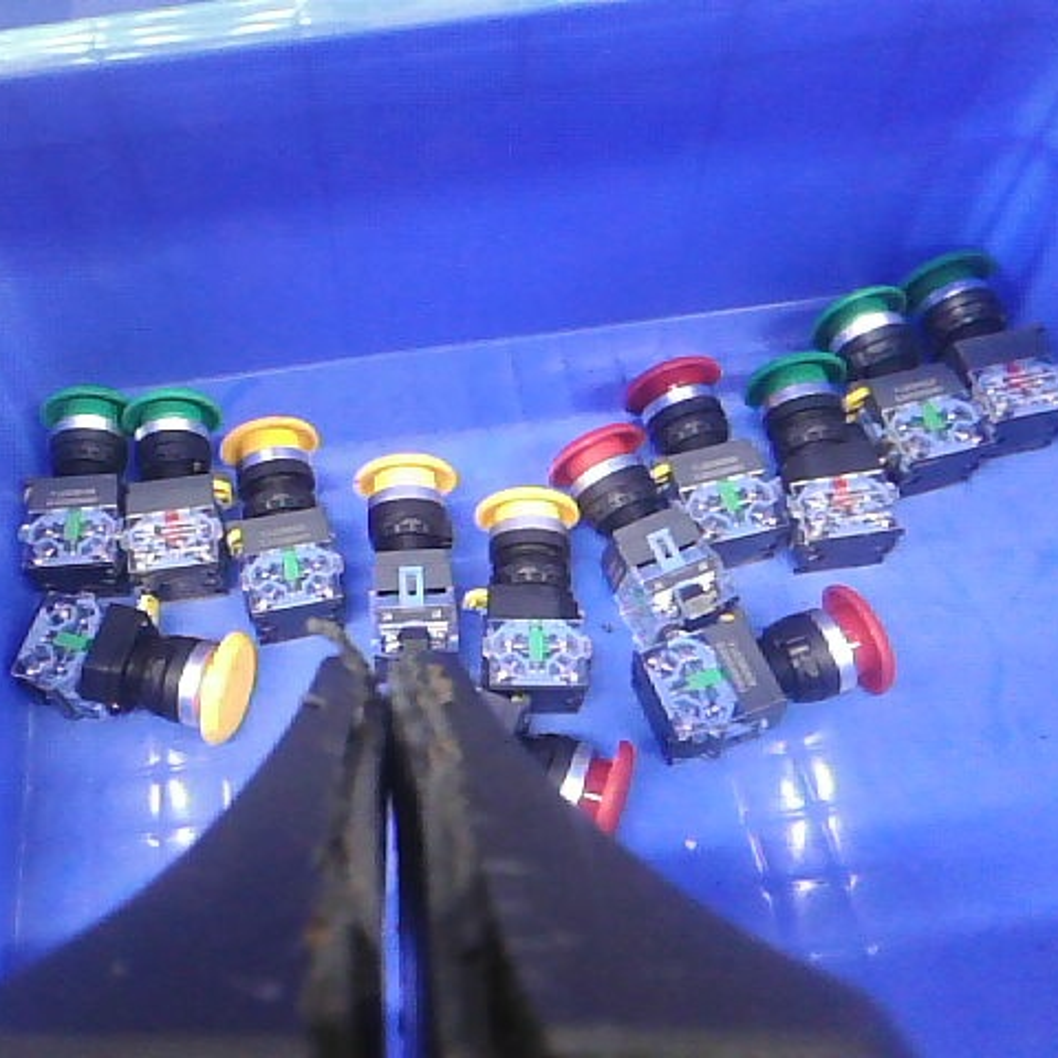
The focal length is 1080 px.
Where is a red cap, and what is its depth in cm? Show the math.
Location: (686, 369)
Opposite edges: (627, 397), (717, 361)
Span in the image = sqrt((717 - 627)^2 + (397 - 361)^2) = 97 px
Actual span: about 3.5 cm
Distance from the camera = focal length * actual span / span in the image = 1080 * 3.5 / 97 = 39.0 cm
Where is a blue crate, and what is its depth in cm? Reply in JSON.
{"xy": [428, 236], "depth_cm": 40.5}
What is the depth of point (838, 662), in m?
0.350
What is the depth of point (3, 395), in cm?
40.2
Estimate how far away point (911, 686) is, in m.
0.372
